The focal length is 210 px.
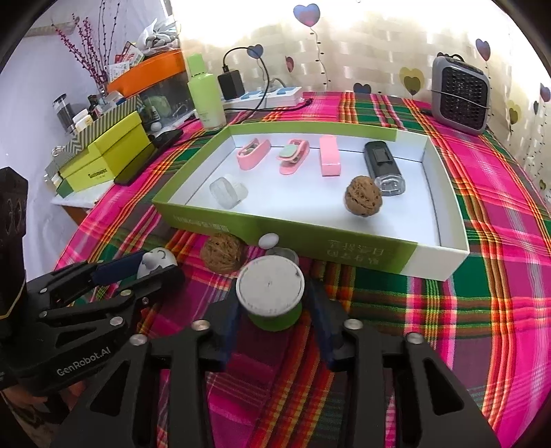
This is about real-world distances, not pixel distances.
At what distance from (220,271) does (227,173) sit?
13.2 cm

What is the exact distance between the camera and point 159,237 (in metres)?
0.188

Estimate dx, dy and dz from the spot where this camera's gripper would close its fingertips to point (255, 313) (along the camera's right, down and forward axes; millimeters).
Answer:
(-9, 1, -37)

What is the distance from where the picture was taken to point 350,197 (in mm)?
148

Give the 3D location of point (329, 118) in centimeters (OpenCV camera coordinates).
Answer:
(8.7, -17.8, 29.5)

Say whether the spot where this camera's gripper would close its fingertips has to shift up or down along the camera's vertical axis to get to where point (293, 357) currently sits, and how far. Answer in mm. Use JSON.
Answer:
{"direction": "down", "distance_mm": 34}

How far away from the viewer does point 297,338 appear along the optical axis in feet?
0.362

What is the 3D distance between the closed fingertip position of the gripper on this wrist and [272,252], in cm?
2.3

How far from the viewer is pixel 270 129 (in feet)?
0.755

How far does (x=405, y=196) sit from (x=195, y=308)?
0.630 ft

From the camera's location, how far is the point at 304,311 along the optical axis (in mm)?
120

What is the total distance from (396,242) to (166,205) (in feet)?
0.547

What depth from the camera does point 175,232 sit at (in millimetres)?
187

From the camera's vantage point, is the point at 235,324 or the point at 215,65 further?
the point at 215,65

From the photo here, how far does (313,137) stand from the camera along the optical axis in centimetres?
21.8

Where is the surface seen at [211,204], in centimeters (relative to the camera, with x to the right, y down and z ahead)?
(-6.0, -2.6, 19.9)

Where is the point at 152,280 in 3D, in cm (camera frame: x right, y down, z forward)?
(-7.7, 3.2, 11.7)

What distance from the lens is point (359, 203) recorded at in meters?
0.142

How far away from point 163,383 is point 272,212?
0.517ft

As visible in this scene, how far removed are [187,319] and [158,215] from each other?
13.3cm

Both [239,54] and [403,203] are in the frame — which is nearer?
[403,203]

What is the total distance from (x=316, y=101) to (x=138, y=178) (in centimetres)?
36.5

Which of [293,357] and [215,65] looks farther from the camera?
[215,65]

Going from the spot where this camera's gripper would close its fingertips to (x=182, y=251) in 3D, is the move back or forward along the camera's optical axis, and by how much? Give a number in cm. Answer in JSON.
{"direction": "forward", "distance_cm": 4.1}

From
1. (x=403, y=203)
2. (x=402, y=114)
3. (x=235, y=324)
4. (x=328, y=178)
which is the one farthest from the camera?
(x=402, y=114)

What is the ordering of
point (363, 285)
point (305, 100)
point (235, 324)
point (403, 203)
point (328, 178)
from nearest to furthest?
point (235, 324) < point (363, 285) < point (403, 203) < point (328, 178) < point (305, 100)

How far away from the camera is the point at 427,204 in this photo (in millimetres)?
149
